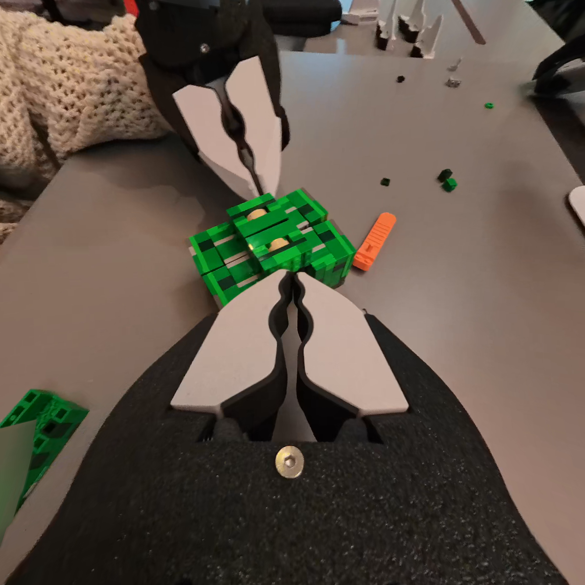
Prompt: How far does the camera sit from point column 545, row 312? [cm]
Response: 19.7 centimeters

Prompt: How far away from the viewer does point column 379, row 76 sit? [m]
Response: 0.364 meters

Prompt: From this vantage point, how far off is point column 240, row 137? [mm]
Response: 218 millimeters

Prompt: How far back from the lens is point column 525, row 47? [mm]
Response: 475 millimeters

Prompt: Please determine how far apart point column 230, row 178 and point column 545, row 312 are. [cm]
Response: 26.5 centimeters

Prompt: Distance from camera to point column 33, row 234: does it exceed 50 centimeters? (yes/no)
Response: no

